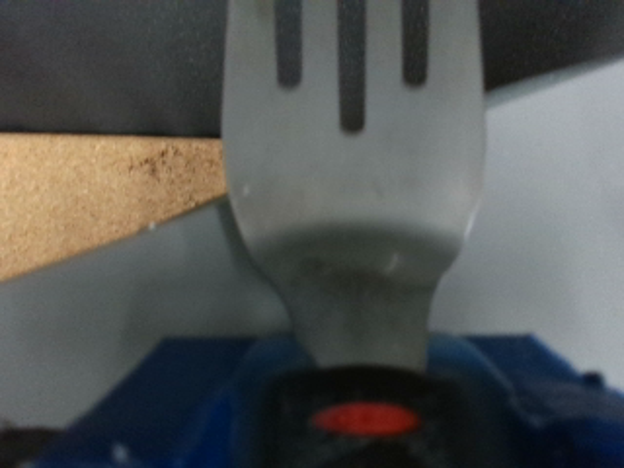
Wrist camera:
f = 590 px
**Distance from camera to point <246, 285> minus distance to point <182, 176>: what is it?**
-27.8cm.

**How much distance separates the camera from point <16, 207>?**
36.7cm.

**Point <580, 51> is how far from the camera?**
30.8cm.

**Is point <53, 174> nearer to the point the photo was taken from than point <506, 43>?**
No.

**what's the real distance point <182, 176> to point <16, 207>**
10.1cm.

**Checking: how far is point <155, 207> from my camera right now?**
36.8cm.

